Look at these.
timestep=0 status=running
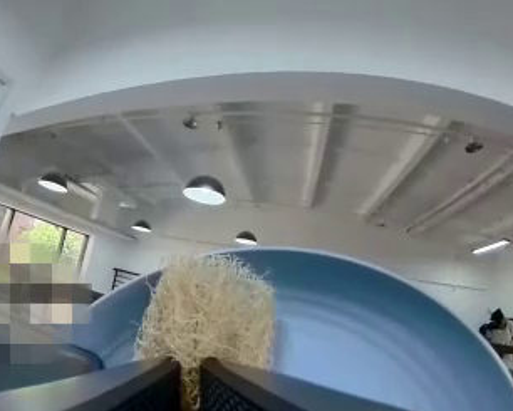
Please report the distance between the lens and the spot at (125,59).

1.40 m.

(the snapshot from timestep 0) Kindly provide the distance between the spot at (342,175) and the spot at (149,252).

5.26 m.

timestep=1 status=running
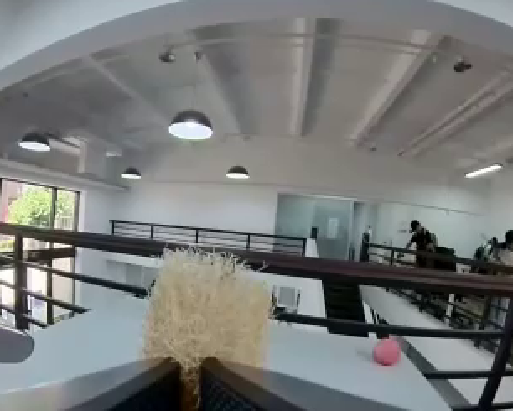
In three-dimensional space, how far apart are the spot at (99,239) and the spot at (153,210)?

5.93 m.

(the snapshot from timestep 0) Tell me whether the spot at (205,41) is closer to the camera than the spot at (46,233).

Yes.

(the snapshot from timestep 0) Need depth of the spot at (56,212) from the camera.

4.59 m.

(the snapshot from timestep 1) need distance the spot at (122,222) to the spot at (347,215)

6.19 m.

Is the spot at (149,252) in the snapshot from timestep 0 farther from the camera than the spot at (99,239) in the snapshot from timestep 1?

Yes.

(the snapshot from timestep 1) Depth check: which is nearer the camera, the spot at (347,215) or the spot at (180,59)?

The spot at (180,59).

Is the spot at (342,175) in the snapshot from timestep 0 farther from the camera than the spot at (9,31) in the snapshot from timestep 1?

Yes.

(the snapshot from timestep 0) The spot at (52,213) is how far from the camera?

4.60 m.

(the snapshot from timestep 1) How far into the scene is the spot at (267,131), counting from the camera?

6.31 m.

